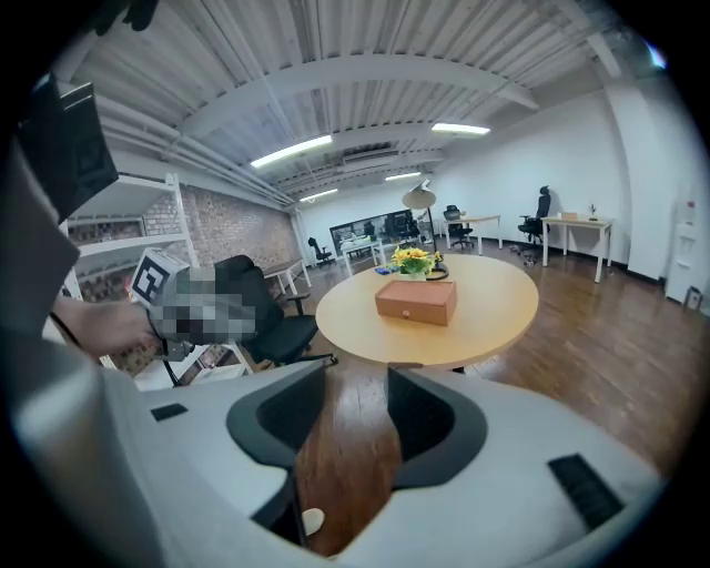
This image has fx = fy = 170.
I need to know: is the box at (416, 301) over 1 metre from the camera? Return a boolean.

False

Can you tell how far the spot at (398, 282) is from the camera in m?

0.61 metres

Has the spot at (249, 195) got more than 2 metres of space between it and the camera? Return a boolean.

True

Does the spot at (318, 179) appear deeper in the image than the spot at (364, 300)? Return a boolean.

True

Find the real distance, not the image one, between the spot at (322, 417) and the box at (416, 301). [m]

0.97 metres

